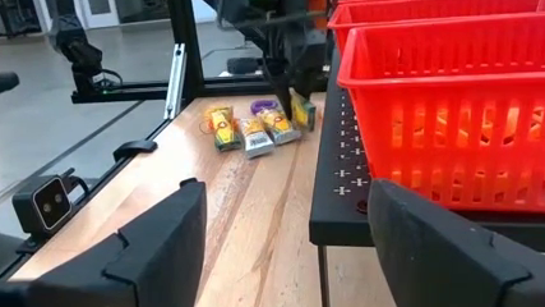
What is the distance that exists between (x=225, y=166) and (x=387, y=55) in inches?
13.53

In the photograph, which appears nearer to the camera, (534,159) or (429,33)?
(534,159)

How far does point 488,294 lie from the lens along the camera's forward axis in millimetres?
65

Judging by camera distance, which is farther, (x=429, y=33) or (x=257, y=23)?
(x=257, y=23)

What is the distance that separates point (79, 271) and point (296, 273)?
31.9cm

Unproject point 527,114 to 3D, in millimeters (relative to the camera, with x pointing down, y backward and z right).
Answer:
(-13, -143, 85)

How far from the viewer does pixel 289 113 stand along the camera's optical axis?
1.994 ft

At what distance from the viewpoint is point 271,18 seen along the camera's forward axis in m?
0.540

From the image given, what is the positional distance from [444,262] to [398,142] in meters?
0.085

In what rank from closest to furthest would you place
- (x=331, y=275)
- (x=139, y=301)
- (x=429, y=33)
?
(x=139, y=301), (x=429, y=33), (x=331, y=275)

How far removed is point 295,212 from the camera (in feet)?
1.453

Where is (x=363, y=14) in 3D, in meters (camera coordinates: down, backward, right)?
(-0.114, -0.341, 0.074)

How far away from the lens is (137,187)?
0.521 metres

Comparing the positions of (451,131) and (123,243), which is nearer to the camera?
(123,243)

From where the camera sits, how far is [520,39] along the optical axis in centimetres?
22.2

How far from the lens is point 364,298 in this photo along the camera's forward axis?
1.094ft

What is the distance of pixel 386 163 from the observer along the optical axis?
0.163 meters

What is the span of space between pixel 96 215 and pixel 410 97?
1.384 ft

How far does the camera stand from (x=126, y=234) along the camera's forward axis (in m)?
0.074

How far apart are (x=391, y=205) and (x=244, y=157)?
478 millimetres

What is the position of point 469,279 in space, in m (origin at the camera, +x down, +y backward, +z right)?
(0.020, -0.070, 0.031)

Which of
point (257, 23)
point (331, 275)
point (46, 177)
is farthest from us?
point (257, 23)
